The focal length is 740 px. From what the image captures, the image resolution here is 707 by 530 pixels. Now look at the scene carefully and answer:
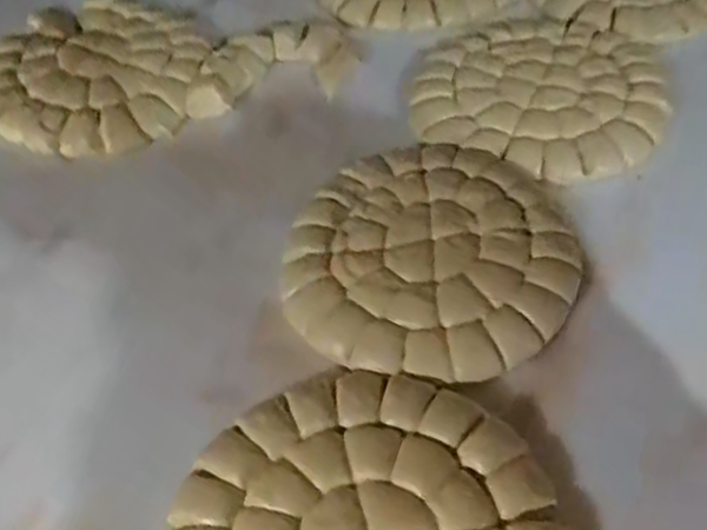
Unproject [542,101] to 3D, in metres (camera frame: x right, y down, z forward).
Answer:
(0.207, -0.179, 0.800)

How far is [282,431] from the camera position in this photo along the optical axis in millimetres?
556

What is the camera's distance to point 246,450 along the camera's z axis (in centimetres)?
55.3

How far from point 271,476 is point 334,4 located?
2.076ft

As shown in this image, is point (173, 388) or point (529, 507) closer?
point (529, 507)

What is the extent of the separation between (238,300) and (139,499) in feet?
0.60

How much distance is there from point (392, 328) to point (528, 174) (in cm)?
24.2

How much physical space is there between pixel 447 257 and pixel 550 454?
7.41 inches

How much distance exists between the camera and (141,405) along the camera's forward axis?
627 millimetres

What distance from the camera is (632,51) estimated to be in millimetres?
831

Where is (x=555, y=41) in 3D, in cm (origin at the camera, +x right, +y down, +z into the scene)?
(24.6, -27.2, 88.9)

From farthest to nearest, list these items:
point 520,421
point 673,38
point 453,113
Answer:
point 673,38 > point 453,113 > point 520,421

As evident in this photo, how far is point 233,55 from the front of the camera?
0.88m

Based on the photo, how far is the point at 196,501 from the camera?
21.07 inches

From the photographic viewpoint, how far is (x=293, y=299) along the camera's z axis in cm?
65.3

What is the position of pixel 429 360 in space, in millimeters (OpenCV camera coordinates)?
(62, 78, 601)

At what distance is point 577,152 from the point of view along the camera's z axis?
30.19 inches

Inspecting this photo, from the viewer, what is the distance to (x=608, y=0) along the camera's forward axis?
0.94 m

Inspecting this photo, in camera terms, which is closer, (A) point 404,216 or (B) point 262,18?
(A) point 404,216

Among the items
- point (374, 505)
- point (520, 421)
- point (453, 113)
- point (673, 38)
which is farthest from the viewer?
point (673, 38)

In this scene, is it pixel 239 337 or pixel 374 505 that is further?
pixel 239 337

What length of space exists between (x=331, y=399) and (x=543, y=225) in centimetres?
26.2

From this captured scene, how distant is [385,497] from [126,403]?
242mm
